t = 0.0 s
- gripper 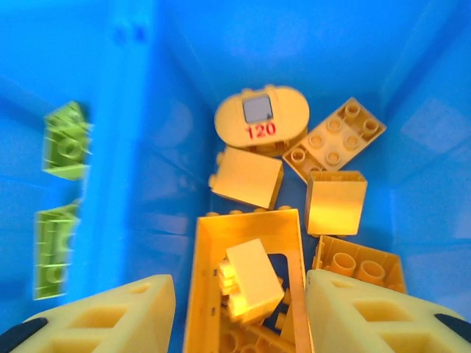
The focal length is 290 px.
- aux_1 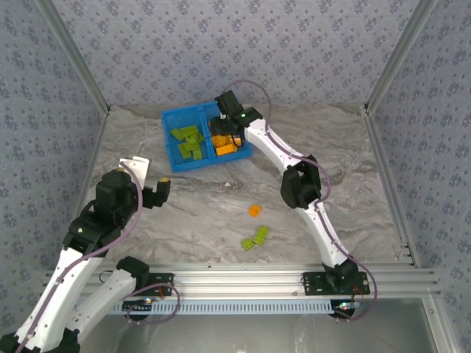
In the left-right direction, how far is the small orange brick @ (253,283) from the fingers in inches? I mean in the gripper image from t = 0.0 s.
right 0.3 inches
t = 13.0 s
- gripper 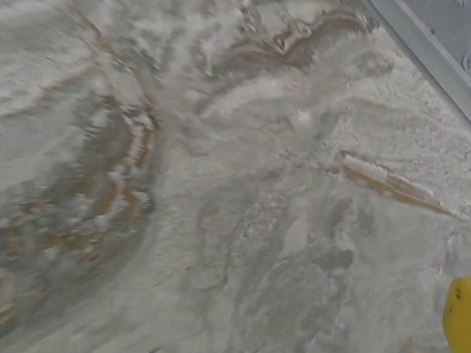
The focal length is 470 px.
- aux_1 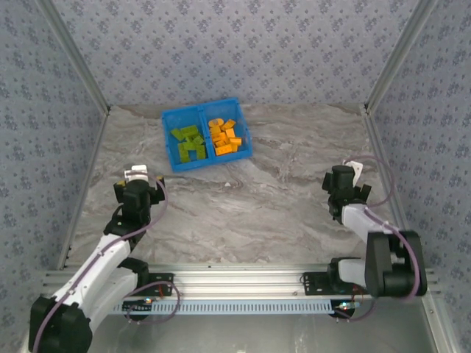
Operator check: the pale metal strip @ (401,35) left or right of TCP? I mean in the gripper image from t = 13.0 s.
right
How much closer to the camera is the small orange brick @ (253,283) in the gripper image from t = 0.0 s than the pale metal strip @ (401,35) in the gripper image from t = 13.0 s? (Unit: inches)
4.1 inches
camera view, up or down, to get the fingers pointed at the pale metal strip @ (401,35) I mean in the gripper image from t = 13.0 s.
up
